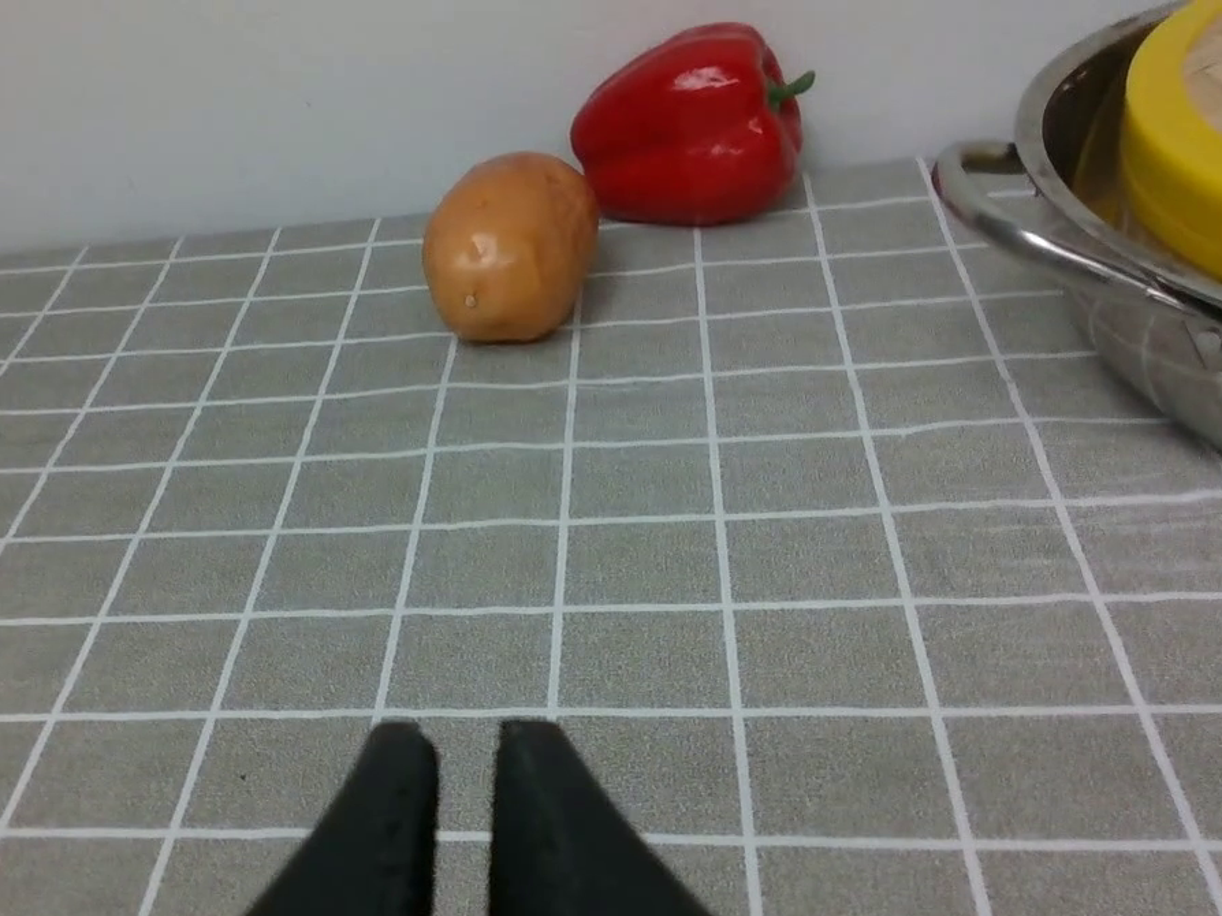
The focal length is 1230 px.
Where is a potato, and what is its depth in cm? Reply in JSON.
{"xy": [511, 244], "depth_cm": 42.8}
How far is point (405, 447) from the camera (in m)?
0.418
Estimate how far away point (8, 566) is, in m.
0.399
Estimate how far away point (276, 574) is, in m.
0.376
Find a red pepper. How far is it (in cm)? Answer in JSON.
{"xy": [689, 125], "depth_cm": 47.7}
